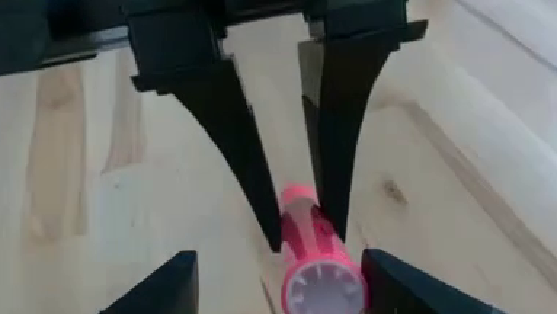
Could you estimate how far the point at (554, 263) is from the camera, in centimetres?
22.0
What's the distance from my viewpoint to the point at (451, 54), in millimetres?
350
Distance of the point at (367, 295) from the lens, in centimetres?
10.4
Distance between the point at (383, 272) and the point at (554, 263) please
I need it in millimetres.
165
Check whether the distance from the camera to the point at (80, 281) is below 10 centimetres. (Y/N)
N
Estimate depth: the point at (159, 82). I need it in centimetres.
13.1
